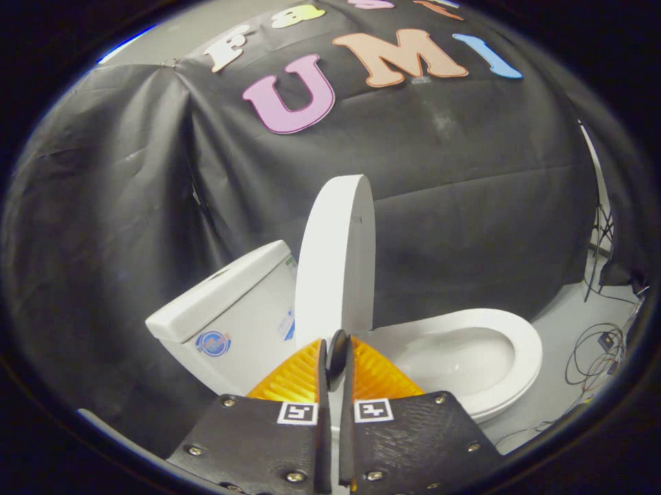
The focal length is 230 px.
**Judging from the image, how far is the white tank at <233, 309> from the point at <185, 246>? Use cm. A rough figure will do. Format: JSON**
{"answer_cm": 39}

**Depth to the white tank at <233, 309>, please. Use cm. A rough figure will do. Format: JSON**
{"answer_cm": 29}

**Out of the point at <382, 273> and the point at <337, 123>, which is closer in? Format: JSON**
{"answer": "point at <337, 123>"}

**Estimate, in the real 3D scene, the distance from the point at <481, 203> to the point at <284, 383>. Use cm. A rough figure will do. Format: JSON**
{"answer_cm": 68}

